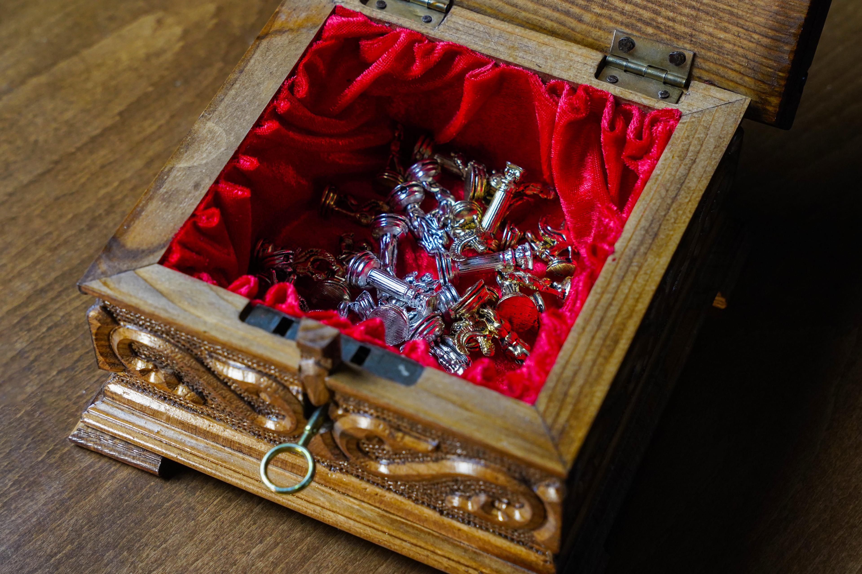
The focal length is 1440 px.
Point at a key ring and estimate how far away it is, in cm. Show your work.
Pixel: (296, 450)
Edge pixels: (272, 490), (325, 405)
Size in pixels = sqrt((325 - 272)^2 + (490 - 405)^2) = 100 px
True size: about 3.4 cm
Distance from the camera = focal length * true size / size in pixels = 1440 * 3.4 / 100 = 49.0 cm
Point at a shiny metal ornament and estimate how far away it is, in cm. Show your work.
Pixel: (483, 262)
Edge pixels: (437, 268), (532, 255)
Size in pixels = sqrt((532 - 437)^2 + (268 - 255)^2) = 96 px
True size: about 4.0 cm
Distance from the camera = focal length * true size / size in pixels = 1440 * 4.0 / 96 = 60.0 cm
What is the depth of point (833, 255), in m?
0.649
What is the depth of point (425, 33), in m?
0.586
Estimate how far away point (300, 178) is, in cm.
60.6
